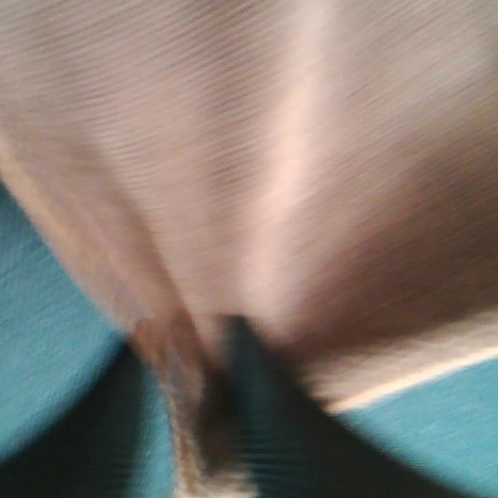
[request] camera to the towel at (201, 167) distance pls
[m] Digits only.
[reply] 0.116
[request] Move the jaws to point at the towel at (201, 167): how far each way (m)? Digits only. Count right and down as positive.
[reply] +0.003, -0.042
